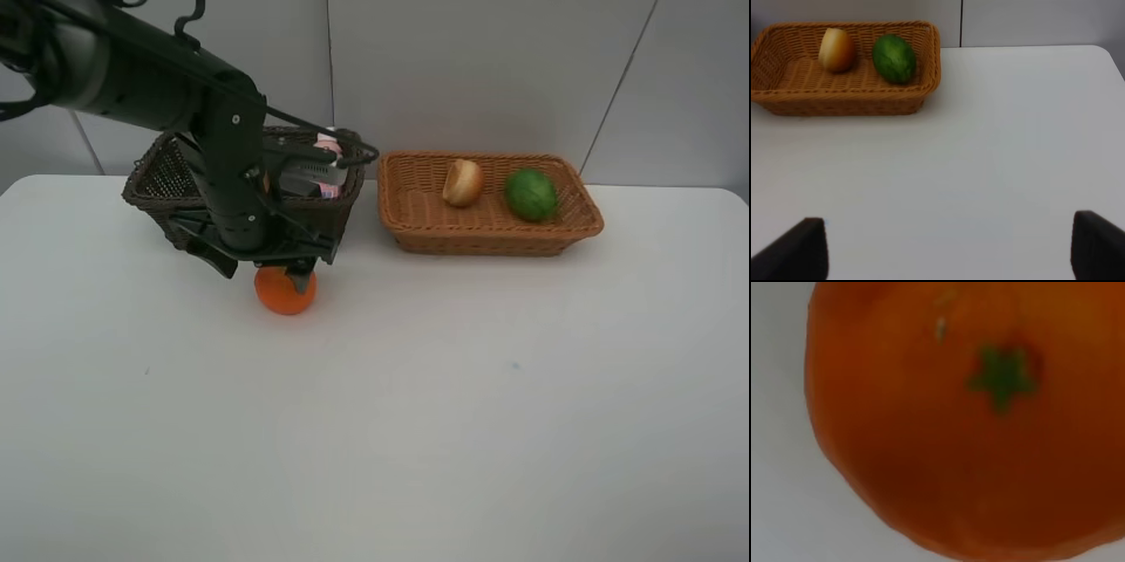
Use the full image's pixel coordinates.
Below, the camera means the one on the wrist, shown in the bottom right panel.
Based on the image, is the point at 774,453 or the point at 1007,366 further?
the point at 774,453

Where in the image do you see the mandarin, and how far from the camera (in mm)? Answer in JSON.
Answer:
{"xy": [1019, 357], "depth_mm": 130}

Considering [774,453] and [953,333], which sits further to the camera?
[774,453]

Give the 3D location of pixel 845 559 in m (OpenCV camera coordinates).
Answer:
(-0.021, 0.031, 0.199)

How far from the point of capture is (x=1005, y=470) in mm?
134

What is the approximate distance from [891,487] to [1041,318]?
3.6 cm

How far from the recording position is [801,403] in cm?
19.3

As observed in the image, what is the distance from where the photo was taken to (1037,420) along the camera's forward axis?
0.132 metres

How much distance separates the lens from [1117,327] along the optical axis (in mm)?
129

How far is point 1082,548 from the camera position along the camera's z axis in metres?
0.142

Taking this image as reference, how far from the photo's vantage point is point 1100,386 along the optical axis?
130 millimetres

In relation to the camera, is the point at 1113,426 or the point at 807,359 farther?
the point at 807,359

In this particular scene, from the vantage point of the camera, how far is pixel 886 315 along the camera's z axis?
13.4cm

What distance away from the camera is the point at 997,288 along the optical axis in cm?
12.9

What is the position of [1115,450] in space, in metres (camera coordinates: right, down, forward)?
(0.027, 0.004, 0.132)

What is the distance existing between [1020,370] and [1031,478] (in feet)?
0.056

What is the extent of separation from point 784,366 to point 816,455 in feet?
0.070

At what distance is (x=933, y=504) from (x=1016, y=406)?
2.1 cm
